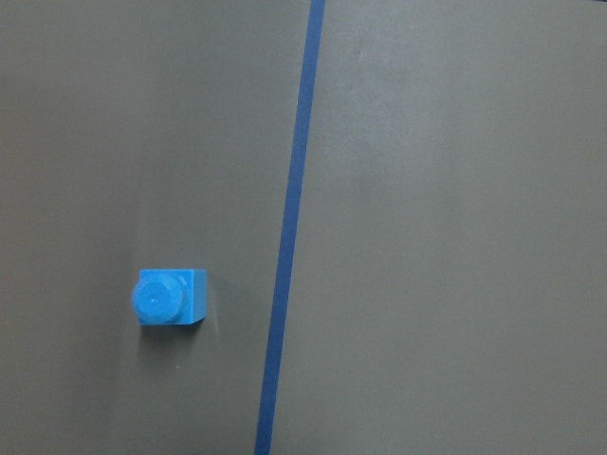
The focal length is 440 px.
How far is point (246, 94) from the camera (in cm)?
30.4
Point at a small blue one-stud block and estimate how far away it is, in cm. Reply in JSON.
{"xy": [169, 298], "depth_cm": 23.2}
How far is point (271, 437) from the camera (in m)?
0.279
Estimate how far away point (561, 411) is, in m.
0.285
